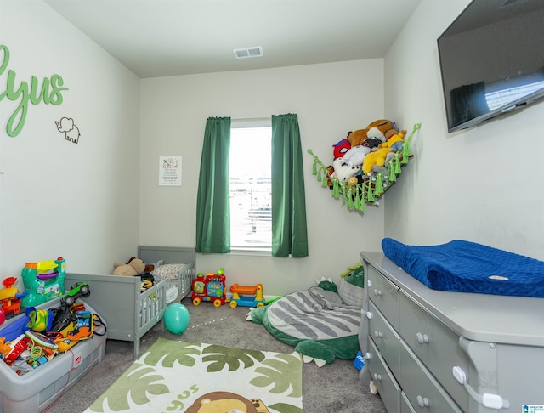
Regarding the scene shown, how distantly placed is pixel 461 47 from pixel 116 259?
10.8ft

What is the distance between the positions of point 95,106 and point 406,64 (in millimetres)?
2868

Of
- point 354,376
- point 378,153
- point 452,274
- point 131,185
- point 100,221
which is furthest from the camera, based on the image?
point 131,185

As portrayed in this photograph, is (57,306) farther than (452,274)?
Yes

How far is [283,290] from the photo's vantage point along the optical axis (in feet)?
9.56

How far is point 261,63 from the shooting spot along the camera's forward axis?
279cm

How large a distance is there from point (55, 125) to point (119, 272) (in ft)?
4.60

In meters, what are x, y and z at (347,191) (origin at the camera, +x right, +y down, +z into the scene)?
(0.72, -0.14, 2.43)

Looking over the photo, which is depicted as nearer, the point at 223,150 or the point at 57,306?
the point at 57,306

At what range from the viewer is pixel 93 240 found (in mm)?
2416

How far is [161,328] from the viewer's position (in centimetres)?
232

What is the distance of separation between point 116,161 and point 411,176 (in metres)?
2.91

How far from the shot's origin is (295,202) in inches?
108

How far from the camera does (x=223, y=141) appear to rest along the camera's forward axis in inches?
115

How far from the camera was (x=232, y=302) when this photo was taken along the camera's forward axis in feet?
9.11

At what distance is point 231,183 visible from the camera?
307 centimetres

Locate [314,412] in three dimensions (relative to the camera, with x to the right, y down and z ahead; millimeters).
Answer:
(236, 1133, 1396)

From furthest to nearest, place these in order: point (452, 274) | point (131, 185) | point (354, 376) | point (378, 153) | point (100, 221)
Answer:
point (131, 185), point (100, 221), point (378, 153), point (354, 376), point (452, 274)

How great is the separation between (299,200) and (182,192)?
1435 millimetres

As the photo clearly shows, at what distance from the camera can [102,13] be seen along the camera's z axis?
2.03 m

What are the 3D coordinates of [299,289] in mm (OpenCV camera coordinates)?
(314, 942, 2887)

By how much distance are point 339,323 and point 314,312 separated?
0.30 m

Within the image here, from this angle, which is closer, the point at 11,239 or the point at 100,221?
the point at 11,239
